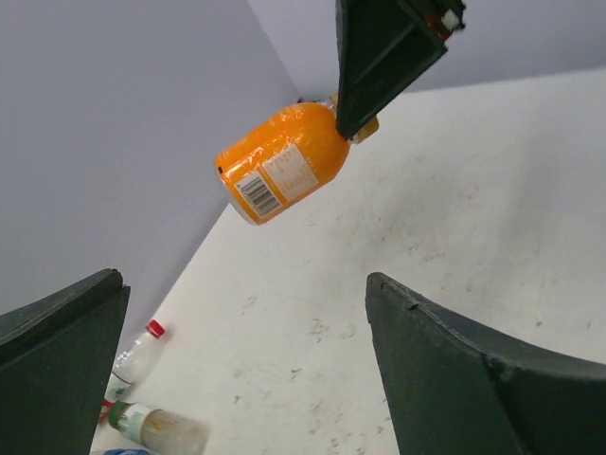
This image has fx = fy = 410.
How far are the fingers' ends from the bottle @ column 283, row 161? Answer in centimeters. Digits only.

14.2

